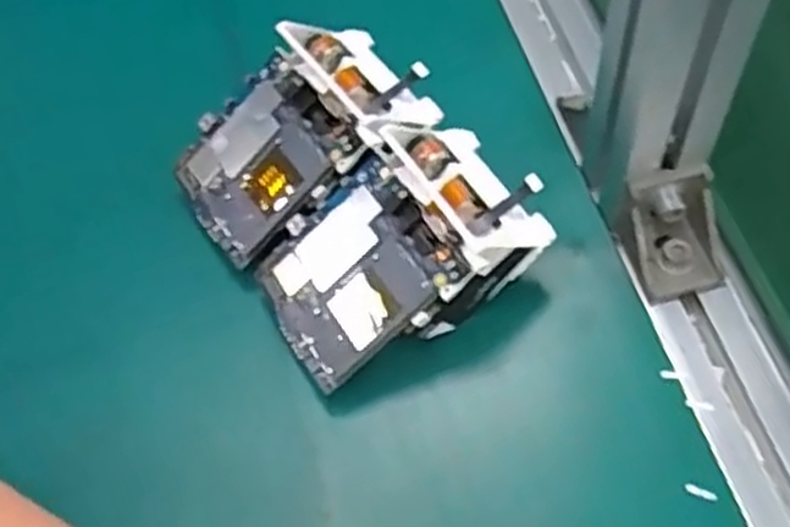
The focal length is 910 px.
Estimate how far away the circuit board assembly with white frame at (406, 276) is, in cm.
38.6
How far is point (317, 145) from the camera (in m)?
0.395
